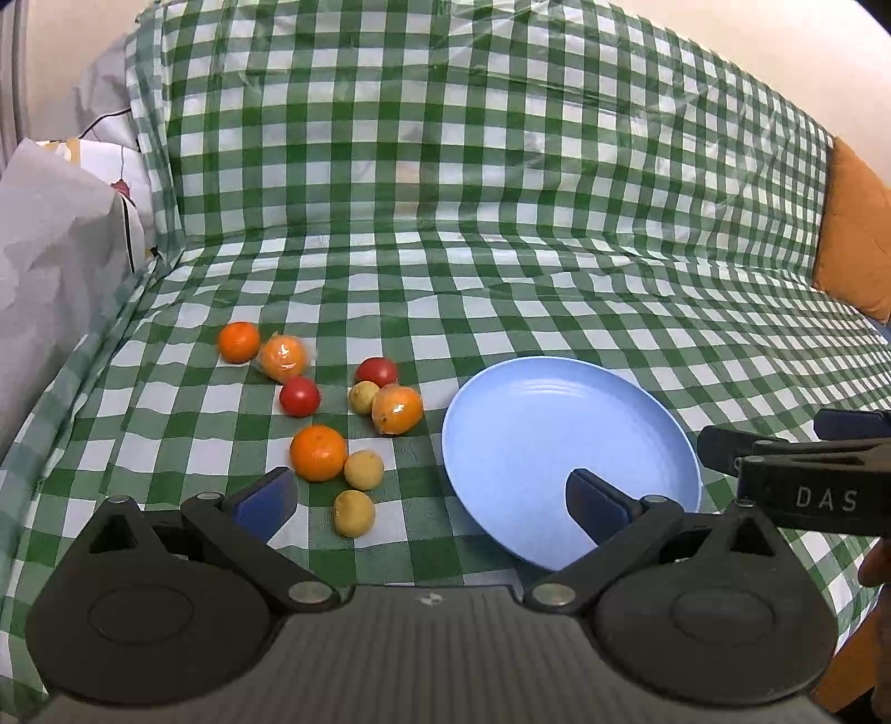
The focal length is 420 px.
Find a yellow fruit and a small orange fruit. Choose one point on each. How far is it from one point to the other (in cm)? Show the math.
Yellow fruit: at (363, 471), depth ~ 26.0 cm
Small orange fruit: at (317, 448), depth ~ 25.9 cm
Gap in the image plane ~ 3.3 cm
Depth gap = 26.0 - 25.9 = 0.1 cm
Total distance = sqrt(gap in the image plane**2 + depth gap**2) = sqrt(3.3**2 + 0.1**2) = 3.3 cm
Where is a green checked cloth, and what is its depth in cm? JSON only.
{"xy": [450, 189], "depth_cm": 55.3}
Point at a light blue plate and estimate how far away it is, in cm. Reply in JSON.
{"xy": [530, 421], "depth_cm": 32.3}
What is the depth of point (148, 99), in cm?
36.1
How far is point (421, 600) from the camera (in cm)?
5.9
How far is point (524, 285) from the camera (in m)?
0.481
